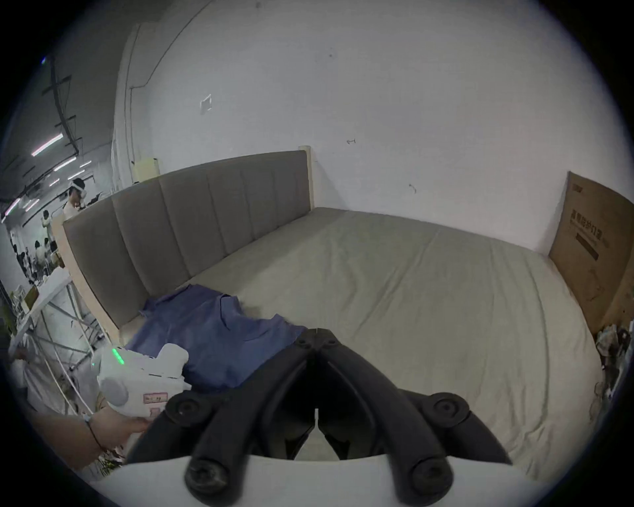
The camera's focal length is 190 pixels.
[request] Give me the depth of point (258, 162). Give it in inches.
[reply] 27.6
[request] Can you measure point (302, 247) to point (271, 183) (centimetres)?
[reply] 34.4
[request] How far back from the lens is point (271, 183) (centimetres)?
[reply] 79.2
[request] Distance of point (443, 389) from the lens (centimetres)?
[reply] 21.4
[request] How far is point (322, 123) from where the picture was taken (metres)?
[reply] 0.885
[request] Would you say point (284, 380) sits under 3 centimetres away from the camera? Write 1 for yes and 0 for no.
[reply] 0
